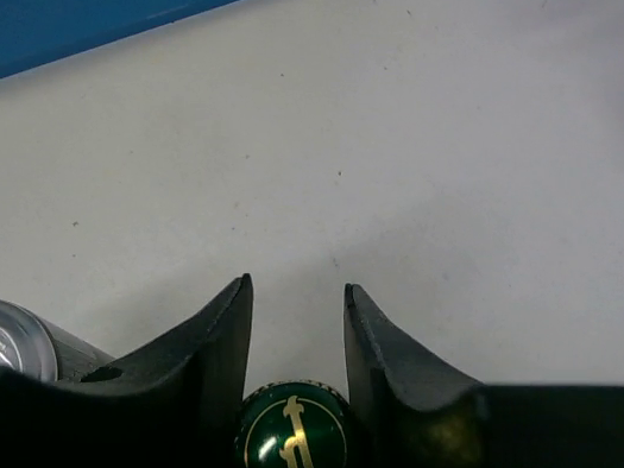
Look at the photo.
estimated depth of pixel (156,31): 0.40 meters.
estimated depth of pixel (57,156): 0.33 meters.
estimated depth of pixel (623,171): 0.37 meters.
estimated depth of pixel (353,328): 0.11 meters.
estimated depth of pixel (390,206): 0.34 meters.
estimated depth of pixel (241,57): 0.39 meters.
